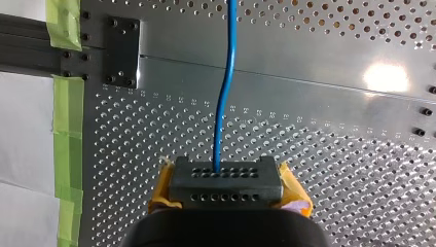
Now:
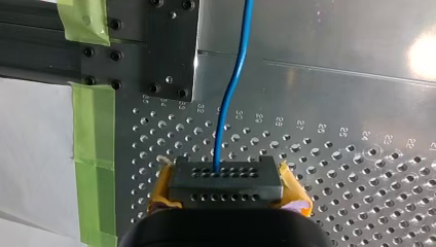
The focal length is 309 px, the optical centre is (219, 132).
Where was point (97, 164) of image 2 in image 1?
[69, 134]
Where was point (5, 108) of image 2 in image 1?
[2, 94]
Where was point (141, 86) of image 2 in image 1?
[102, 78]
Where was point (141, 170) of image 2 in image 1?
[101, 138]
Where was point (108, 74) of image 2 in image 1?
[79, 70]
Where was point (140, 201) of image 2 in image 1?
[100, 161]
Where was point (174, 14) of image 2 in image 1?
[124, 32]
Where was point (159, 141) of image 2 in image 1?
[114, 116]
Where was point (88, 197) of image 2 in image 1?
[62, 160]
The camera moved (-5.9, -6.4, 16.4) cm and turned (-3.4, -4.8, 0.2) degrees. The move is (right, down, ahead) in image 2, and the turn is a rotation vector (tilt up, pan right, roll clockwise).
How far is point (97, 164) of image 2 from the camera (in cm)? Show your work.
In image 1: (69, 134)
Lens distortion: small
With the camera's turn undone = (69, 134) rotated by (3.4, 4.8, -0.2) degrees = (100, 116)
Disparity in y = 116 − 164 = -48 px
Pixels from centre = 116 − 132 = -16 px
Depth = (focal length × move down − pixels from centre × move ahead) / disparity = (309 × (-6.4) − (-16) × 16.4) / (-48) = (-1977.6 − (-262.4)) / (-48) = -1715.2 / (-48) = 35.7 cm
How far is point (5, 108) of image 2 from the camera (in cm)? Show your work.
In image 1: (2, 94)
Lens distortion: small
With the camera's turn undone = (2, 94) rotated by (3.4, 4.8, -0.2) degrees = (37, 78)
Disparity in x = 37 − 5 = 32 px
Pixels from centre = 37 − 219 = -182 px
Depth = (focal length × move right − pixels from centre × move ahead) / disparity = (309 × (-5.9) − (-182) × 16.4) / 32 = (-1823.1 − (-2984.8)) / 32 = 1161.7 / 32 = 36.3 cm
